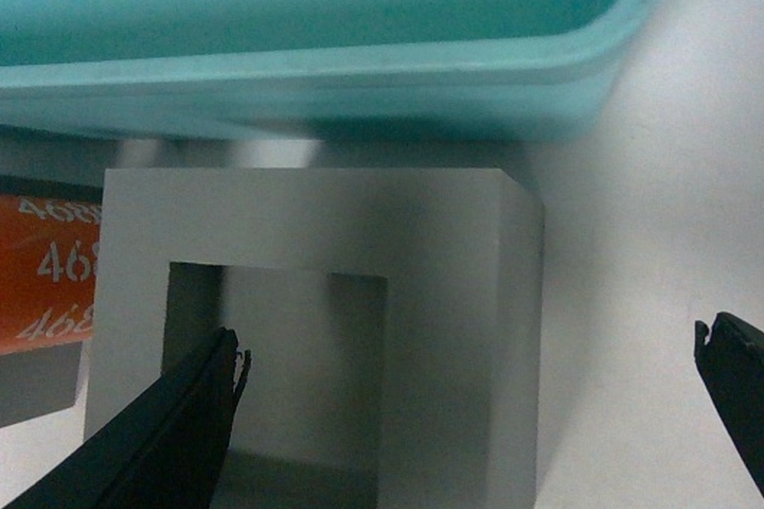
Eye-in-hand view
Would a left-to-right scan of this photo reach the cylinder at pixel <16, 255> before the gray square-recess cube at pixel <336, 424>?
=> yes
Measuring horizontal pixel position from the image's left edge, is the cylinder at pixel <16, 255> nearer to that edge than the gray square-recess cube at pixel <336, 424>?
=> yes
